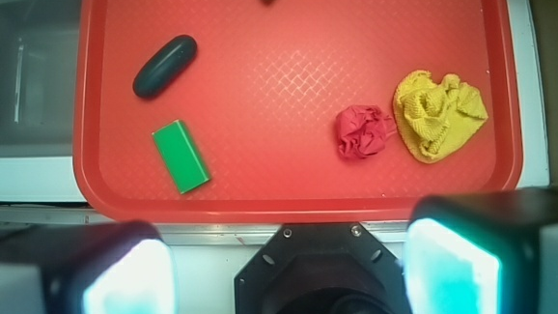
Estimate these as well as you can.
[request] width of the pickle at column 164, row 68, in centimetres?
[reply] 2.8
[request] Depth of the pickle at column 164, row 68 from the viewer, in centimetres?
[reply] 29.1
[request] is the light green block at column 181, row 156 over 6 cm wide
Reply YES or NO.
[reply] NO
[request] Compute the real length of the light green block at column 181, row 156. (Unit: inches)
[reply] 2.5
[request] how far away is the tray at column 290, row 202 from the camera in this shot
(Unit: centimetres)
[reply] 29.0
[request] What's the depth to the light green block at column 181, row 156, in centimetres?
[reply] 29.0
